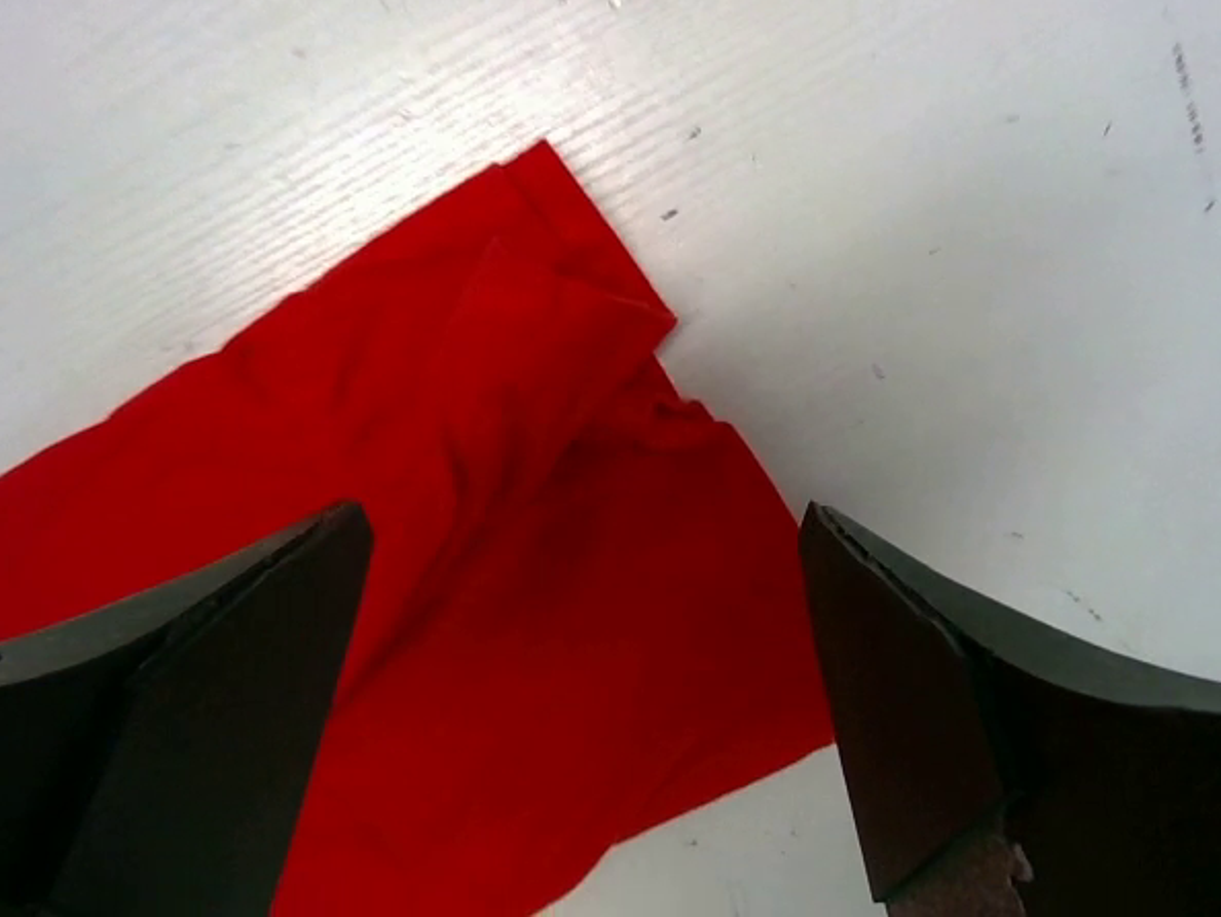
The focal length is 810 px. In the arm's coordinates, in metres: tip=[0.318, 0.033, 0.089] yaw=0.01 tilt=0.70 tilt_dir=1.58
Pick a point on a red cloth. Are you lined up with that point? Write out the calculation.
Red cloth: pixel (582, 654)
Where the gripper would land if lowered vertically: (595, 439)
Error right in the picture ≈ -0.004 m
Error up in the picture ≈ -0.067 m
Picture right, in the arm's axes = (cos(yaw), sin(yaw)) = (cos(0.01), sin(0.01)) = (1.000, 0.010)
Picture up, in the arm's axes = (-sin(yaw), cos(yaw)) = (-0.010, 1.000)
Move = error right · picture right + error up · picture up = -0.004 · (1.000, 0.010) + (-0.067) · (-0.010, 1.000) = (-0.003, -0.067) m
Target = tip + move = (0.318, 0.033) + (-0.003, -0.067) = (0.315, -0.034) m
Distance to move = √((-0.003)² + (-0.067)²) = 0.067 m
Lined up (within 0.02 m)? 0.067 ≥ 0.02, so no
